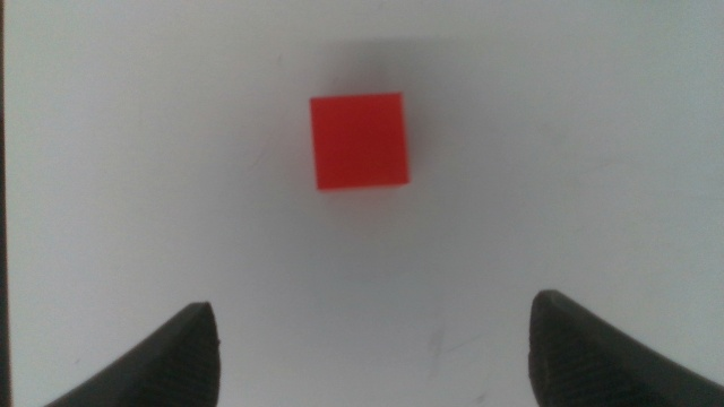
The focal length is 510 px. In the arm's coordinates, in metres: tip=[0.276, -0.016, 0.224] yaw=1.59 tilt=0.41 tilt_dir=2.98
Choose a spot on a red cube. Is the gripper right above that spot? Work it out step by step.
Red cube: at (358, 122)
Going straight down, the gripper lands at: (347, 268)
Gap right in the image ≈ 0.007 m
Gap up in the image ≈ 0.079 m
Image right, in the arm's axes = (cos(yaw), sin(yaw)) = (cos(1.59), sin(1.59)) = (-0.019, 1.000)
Image up, in the arm's axes = (-sin(yaw), cos(yaw)) = (-1.000, -0.019)
Move = gap right · image right + gap up · image up = 0.007 · (-0.019, 1.000) + 0.079 · (-1.000, -0.019) = (-0.079, 0.005) m
Target = tip + move = (0.276, -0.016) + (-0.079, 0.005) = (0.197, -0.011) m
Length of the move = √((-0.079)² + 0.005²) = 0.079 m
Lined up (within 0.02 m)? 0.079 ≥ 0.02, so no
